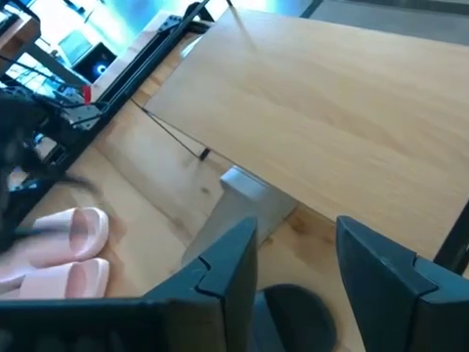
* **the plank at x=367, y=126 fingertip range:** 184 mm.
